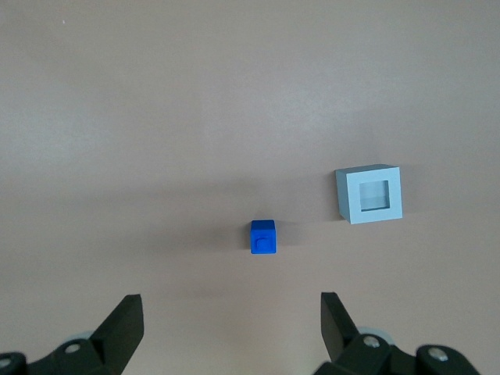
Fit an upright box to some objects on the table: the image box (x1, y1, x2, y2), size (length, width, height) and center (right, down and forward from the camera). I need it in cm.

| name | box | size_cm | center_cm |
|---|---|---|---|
| blue block | [335, 164, 402, 224] | [10.0, 9.7, 7.8] | [21.4, 0.6, 55.8] |
| blue block | [251, 220, 277, 255] | [4.7, 4.4, 7.8] | [2.6, 9.1, 57.8] |

